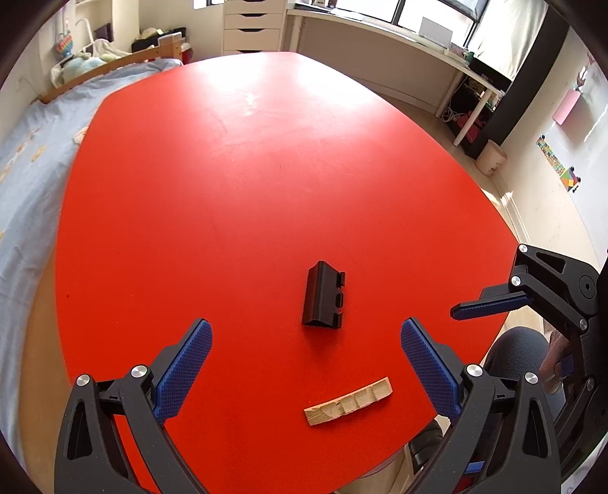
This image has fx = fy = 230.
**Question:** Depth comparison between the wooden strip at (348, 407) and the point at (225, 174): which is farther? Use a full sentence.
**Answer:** Looking at the wooden strip at (348, 407) and the point at (225, 174), the one further back is the point at (225, 174).

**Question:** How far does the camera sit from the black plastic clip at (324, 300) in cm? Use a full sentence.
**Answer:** The range from the camera to the black plastic clip at (324, 300) is 14.3 centimetres.

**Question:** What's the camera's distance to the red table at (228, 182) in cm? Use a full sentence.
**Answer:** Measured from the camera, the red table at (228, 182) is 19.6 centimetres away.

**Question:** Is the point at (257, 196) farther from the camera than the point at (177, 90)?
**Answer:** Nope

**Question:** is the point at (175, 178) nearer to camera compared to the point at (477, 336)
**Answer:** Nope

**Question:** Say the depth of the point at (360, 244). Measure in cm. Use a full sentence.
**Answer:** Relative to the camera, the point at (360, 244) sits at a depth of 18.6 centimetres.

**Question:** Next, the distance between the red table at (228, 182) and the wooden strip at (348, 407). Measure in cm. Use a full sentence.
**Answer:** The distance separating the red table at (228, 182) and the wooden strip at (348, 407) is roughly 20.2 centimetres.

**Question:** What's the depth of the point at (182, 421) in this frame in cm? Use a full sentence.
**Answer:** The distance from the camera to the point at (182, 421) is 10.5 centimetres.

